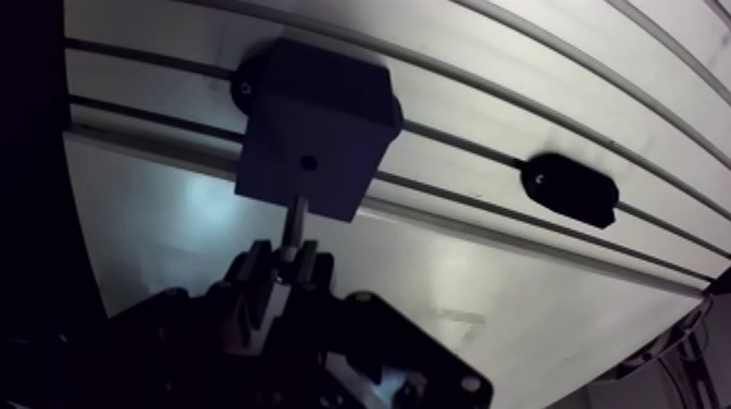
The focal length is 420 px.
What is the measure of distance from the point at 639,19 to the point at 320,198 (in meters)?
0.253

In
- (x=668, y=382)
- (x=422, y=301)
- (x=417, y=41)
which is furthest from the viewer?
(x=668, y=382)

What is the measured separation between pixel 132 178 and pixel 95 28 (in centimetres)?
12.9

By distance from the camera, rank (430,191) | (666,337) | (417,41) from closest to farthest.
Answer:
(417,41), (430,191), (666,337)

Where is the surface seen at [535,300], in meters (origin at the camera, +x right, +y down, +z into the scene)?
(0.195, 0.095, 0.431)

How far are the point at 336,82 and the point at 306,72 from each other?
0.70 inches

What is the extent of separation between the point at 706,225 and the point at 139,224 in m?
0.605

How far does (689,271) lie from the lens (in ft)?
1.421

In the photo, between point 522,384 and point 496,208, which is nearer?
point 496,208

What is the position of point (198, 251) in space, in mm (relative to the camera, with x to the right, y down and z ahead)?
(-154, 34, 373)

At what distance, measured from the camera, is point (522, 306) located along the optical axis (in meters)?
0.439

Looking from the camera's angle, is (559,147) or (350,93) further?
(559,147)

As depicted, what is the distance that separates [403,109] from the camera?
27.9 cm

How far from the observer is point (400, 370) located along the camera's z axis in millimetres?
105

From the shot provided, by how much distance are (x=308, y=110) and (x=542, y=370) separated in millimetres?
569

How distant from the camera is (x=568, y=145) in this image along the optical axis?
0.295m

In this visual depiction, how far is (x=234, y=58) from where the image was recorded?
9.85 inches

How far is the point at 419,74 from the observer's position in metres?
0.260

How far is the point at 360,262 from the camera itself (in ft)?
1.260

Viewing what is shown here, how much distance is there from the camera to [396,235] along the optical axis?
357 mm

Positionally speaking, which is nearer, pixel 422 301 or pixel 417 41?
pixel 417 41

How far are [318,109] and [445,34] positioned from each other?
0.102m

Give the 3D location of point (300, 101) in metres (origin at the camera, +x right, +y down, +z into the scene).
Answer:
(-0.030, -0.057, 0.200)
